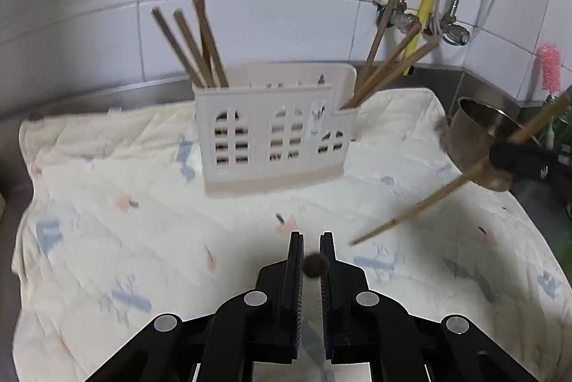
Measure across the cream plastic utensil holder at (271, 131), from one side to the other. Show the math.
Real span ≈ 15.5 cm
Edge pixels: (274, 63), (280, 188)
Apparent span = √((280 - 274)² + (188 - 63)²) = 125 px
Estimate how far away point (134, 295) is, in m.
0.23
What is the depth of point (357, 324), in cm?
6.7
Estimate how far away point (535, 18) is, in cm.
39.4
